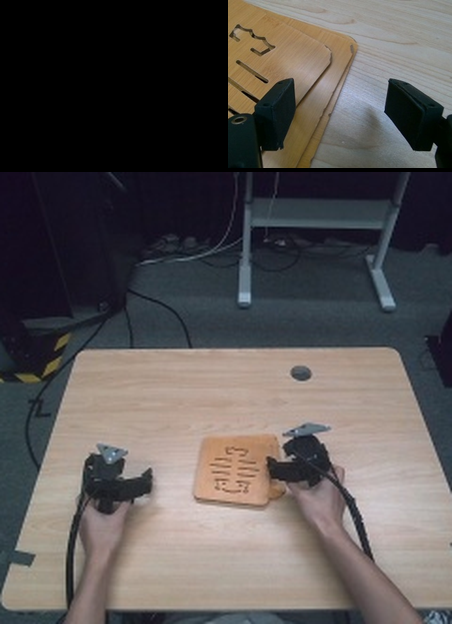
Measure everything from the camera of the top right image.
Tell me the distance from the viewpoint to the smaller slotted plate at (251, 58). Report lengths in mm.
124mm

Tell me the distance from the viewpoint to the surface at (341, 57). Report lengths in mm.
132mm

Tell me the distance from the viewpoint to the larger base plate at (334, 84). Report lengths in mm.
123mm

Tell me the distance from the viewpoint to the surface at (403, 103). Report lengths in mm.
81mm

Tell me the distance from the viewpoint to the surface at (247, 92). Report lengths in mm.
112mm

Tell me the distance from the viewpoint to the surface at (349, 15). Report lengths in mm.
163mm

